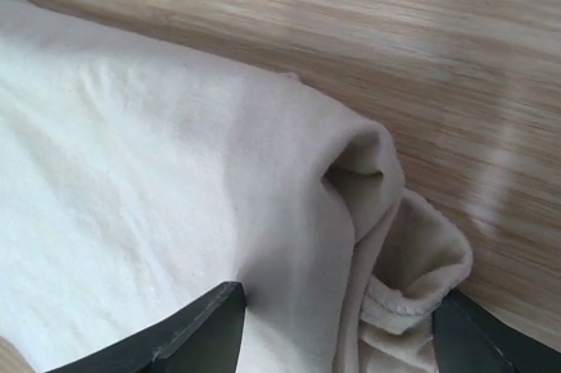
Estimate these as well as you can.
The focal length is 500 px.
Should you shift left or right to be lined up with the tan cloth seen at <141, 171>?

Pretty sure it's left.

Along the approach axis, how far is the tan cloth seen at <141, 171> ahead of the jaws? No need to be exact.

Roughly 4 cm.

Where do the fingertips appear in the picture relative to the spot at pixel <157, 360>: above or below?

In the picture, the fingertips are above the spot at pixel <157, 360>.

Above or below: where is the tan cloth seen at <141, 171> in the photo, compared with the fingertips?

The tan cloth seen at <141, 171> appears above the fingertips in the photo.

